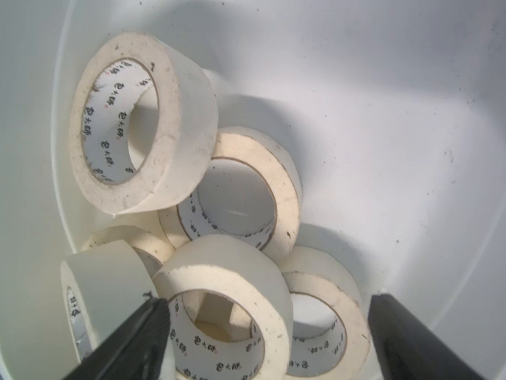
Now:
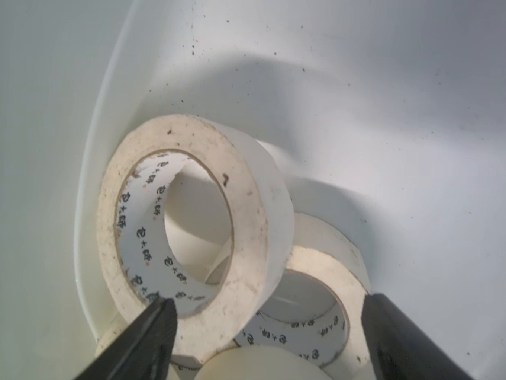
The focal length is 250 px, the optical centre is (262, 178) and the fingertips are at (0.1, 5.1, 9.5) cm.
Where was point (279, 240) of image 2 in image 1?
[197, 110]
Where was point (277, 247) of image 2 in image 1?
[193, 114]
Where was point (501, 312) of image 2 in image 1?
[412, 192]
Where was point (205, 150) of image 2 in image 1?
[140, 51]
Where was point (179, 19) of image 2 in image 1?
out of view
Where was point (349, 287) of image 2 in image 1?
[269, 164]
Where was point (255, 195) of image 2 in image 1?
[172, 70]
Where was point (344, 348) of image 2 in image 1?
[275, 227]
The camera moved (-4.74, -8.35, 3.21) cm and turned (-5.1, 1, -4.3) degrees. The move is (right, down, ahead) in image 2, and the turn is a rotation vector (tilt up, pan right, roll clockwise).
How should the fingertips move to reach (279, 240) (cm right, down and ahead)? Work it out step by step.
Same point in image 1: (197, 110)
Lens distortion: small
Without the rotation = (197, 110) rotated by (5.1, -1, 4.3) degrees = (197, 80)
Disparity in y = 80 − 240 = -160 px
Pixels from centre = 80 − 178 = -98 px
Depth = (focal length × move down − pixels from centre × move ahead) / disparity = (250 × (-8.35) − (-98) × 3.21) / (-160) = (-2087.5 − (-314.58)) / (-160) = -1772.92 / (-160) = 11.1 cm
Right of the camera ≈ 0.8 cm
Down from the camera ≈ 2.6 cm
Offset = (right, down, depth) − fingertips = (0.8, 2.6, 11.1) − (0.1, 5.1, 9.5) = (0.7, -2.5, 1.6) cm
Between the fingers? no
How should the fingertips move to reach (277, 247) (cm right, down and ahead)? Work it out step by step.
Same point in image 1: (193, 114)
Lens distortion: small
Without the rotation = (193, 114) rotated by (5.1, -1, 4.3) degrees = (192, 84)
Disparity in y = 84 − 247 = -163 px
Pixels from centre = 84 − 178 = -94 px
Depth = (focal length × move down − pixels from centre × move ahead) / disparity = (250 × (-8.35) − (-94) × 3.21) / (-163) = (-2087.5 − (-301.74)) / (-163) = -1785.76 / (-163) = 11.0 cm
Right of the camera = (x − centre x) × depth / focal length = (277 − 262) × 11.0 / 250 = 0.7 cm
Down from the camera = (y − centre y) × depth / focal length = (247 − 178) × 11.0 / 250 = 3.0 cm
Offset = (right, down, depth) − fingertips = (0.7, 3.0, 11.0) − (0.1, 5.1, 9.5) = (0.6, -2.1, 1.5) cm
Between the fingers? no
